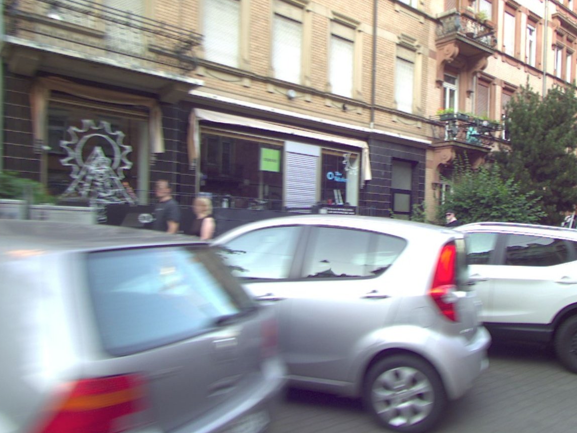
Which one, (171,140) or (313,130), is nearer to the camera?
(171,140)

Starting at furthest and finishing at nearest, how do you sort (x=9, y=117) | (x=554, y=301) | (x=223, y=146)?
(x=223, y=146) → (x=9, y=117) → (x=554, y=301)

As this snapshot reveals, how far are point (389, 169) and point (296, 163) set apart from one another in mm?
3778

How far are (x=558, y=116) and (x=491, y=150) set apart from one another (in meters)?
2.57

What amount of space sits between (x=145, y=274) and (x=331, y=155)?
16.0 meters

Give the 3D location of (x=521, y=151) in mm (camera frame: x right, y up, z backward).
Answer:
(7558, 2042, -15656)

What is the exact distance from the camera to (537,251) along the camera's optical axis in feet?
18.1

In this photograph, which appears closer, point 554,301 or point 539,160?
point 554,301

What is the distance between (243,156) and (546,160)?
10.7 metres

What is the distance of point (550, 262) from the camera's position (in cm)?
540

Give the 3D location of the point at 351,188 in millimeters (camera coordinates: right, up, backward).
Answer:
(2098, 885, -16300)

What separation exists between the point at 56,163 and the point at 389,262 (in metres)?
16.3

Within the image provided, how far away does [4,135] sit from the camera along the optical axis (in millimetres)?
10254

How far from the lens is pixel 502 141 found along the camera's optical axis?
17.5 m

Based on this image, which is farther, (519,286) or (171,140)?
(171,140)

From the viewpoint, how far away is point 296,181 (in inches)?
572

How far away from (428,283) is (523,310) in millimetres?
2424

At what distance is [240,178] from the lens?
18239 mm

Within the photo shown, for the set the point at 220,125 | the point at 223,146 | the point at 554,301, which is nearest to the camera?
the point at 554,301

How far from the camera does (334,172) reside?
1850 cm

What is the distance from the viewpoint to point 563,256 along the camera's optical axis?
540cm

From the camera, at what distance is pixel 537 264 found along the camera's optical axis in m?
5.45

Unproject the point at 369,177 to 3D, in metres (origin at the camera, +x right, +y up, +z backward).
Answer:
(2.66, 1.20, -16.06)
